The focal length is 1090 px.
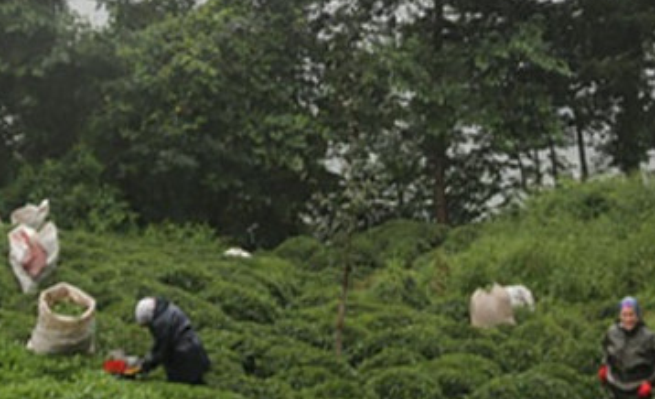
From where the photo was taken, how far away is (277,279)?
54.5 feet

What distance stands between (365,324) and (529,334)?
201 cm

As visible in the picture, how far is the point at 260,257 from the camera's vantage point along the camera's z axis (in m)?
19.3

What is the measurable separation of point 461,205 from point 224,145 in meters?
5.57

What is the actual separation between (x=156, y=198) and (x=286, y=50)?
4.39 metres

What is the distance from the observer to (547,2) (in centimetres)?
2425

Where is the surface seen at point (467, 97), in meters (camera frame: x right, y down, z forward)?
(2.77, -2.01, 21.44)

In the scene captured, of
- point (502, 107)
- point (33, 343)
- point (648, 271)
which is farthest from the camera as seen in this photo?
point (502, 107)

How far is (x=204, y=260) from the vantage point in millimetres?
17599

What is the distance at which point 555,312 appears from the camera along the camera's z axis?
14.4 m

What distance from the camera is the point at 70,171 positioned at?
76.1 ft

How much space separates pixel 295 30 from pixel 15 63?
607cm

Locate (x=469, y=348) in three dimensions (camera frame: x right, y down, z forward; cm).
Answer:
(156, 164, 1203)

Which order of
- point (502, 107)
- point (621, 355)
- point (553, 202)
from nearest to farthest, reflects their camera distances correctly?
1. point (621, 355)
2. point (553, 202)
3. point (502, 107)

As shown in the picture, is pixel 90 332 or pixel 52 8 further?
pixel 52 8

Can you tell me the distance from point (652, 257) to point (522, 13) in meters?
9.66

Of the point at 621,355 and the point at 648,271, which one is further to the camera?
the point at 648,271

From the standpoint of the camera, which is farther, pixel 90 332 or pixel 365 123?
pixel 365 123

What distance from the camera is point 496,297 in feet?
45.3

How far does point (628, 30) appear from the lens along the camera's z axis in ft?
77.7

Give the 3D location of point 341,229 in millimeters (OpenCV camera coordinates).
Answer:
(253, 549, 19978)

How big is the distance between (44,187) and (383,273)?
27.5ft

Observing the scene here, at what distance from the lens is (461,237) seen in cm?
1960
